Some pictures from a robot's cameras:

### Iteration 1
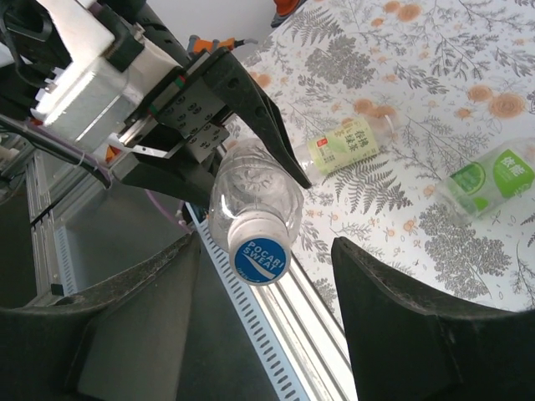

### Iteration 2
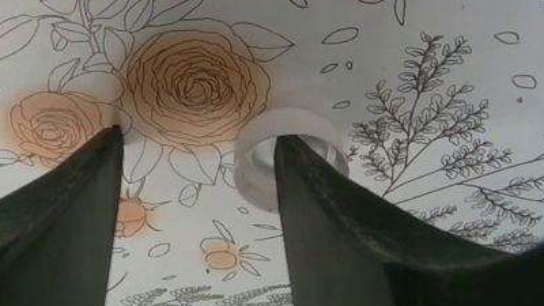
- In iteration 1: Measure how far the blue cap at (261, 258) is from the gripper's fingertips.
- Approx. 0.4 inches.
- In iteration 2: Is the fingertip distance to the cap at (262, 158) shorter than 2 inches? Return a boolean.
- True
